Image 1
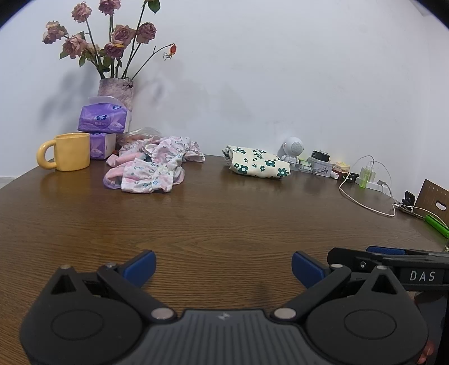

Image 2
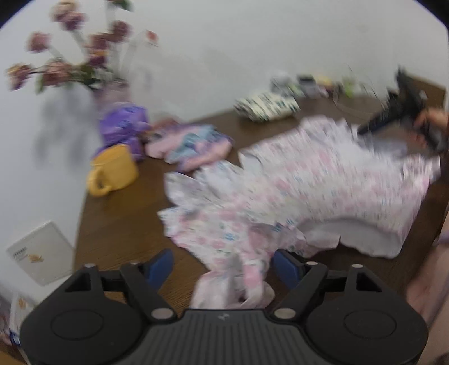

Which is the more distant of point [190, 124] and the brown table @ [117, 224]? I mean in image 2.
point [190, 124]

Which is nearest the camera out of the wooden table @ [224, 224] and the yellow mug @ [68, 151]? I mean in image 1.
wooden table

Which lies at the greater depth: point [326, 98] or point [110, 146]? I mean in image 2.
point [326, 98]

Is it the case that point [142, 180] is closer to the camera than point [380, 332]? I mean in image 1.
no

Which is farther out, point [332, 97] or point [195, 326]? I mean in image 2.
point [332, 97]

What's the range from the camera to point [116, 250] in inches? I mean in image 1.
7.5

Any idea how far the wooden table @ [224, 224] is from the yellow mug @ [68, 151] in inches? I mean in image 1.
14.6

